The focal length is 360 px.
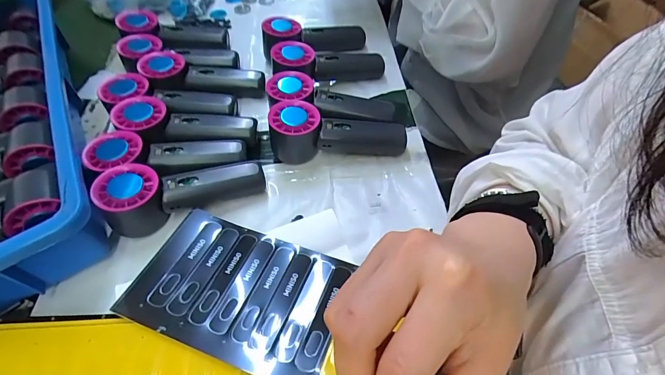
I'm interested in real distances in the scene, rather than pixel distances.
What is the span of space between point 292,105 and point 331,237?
0.513 feet

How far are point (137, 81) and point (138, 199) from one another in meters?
0.194

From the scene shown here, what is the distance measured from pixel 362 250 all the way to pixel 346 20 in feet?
1.768

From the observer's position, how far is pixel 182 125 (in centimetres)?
43.0

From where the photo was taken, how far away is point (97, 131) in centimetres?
47.4

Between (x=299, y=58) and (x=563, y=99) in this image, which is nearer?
(x=563, y=99)

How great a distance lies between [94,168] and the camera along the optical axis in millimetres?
365

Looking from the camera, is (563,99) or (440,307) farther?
(563,99)

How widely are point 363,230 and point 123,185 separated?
23.6cm

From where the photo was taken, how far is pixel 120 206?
0.339 m

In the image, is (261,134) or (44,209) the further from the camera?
(261,134)

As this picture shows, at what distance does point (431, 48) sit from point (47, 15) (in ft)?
1.820

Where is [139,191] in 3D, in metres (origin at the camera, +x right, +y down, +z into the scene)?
(-0.182, 0.003, 0.349)

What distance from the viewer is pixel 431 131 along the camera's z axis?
0.683 metres

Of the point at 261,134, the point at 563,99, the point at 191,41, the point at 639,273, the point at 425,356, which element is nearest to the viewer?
the point at 425,356

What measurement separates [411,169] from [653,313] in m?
0.256

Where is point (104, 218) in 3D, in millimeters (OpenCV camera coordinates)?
(-222, 30, 360)

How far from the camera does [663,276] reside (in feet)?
0.614

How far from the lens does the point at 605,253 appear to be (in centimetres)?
20.8

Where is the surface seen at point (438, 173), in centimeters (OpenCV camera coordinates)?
(23.7, -3.2, 81.5)

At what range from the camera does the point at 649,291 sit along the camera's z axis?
0.631 ft

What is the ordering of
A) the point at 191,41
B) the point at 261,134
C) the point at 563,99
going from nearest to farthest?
the point at 563,99 < the point at 261,134 < the point at 191,41

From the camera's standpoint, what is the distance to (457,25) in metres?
0.493
